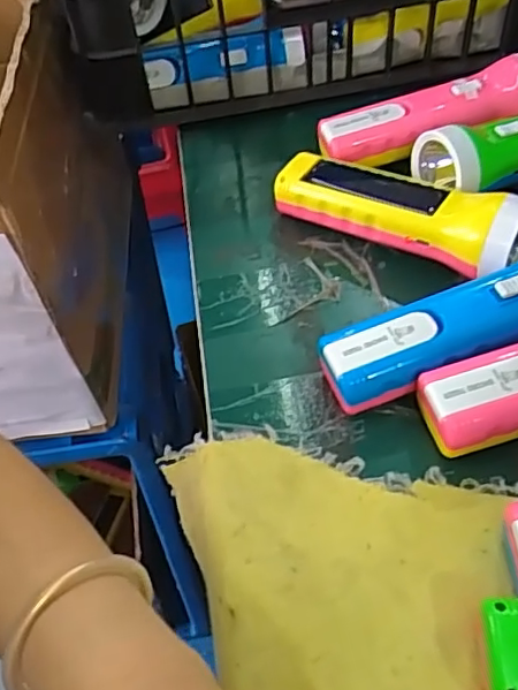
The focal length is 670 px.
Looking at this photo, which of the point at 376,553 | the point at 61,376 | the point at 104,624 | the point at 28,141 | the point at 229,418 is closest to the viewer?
the point at 104,624

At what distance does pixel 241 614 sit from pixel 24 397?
29.5 cm

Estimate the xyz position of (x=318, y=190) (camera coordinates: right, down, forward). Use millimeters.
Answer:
(38, -99, 431)

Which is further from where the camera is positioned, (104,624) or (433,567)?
(433,567)

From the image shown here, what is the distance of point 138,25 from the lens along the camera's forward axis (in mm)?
504

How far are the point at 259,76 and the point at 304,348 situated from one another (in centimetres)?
25.2

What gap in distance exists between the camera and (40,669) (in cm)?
22.3

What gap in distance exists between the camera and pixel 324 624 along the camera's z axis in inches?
11.38

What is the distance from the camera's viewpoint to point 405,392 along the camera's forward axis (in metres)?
0.35

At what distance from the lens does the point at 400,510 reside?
320 millimetres

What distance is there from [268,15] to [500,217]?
237 mm

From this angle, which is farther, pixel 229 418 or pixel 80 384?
pixel 80 384

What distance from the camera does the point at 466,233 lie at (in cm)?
38.5

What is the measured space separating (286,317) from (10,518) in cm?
20.2

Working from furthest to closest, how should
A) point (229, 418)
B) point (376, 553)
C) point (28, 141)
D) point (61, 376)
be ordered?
1. point (61, 376)
2. point (28, 141)
3. point (229, 418)
4. point (376, 553)

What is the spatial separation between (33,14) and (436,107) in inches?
12.24

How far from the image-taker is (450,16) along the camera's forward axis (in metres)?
0.51

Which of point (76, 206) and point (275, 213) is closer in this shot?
point (275, 213)

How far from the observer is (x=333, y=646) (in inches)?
11.19

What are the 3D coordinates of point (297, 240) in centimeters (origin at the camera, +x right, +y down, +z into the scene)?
(2.6, -7.0, 44.7)

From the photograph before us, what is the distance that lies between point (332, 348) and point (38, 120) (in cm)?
29.0

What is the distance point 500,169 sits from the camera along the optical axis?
1.407 feet

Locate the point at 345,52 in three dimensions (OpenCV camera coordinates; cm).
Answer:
(6.8, -22.8, 52.3)
